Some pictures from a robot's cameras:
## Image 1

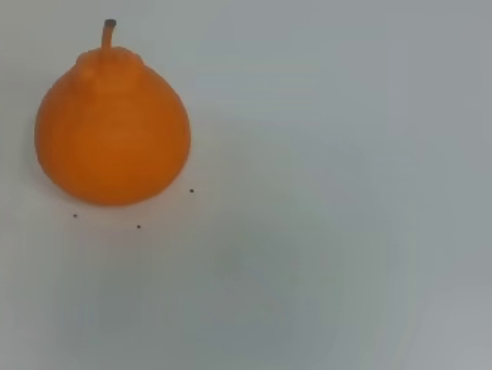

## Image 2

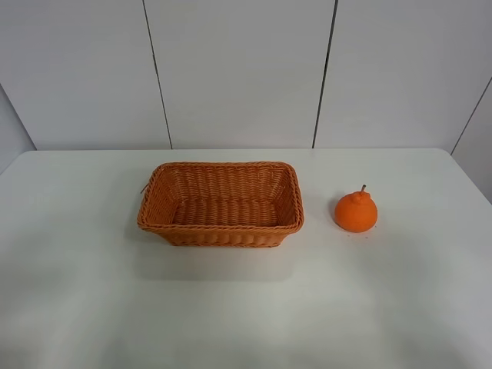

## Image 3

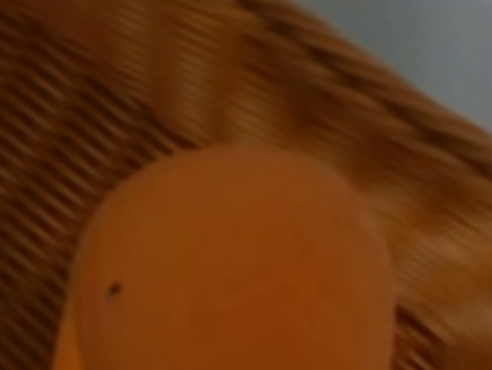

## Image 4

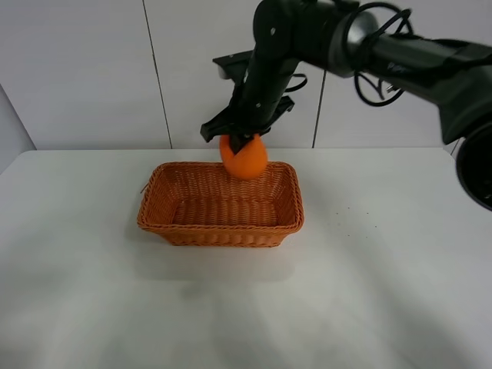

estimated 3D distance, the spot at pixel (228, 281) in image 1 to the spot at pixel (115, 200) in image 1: 0.076 meters.
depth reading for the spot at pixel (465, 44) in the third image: 0.311 meters.
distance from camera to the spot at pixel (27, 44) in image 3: 0.287 meters.
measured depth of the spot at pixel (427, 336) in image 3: 0.288 meters.
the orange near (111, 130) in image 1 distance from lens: 0.464 meters.
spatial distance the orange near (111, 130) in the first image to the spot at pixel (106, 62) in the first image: 0.035 meters.
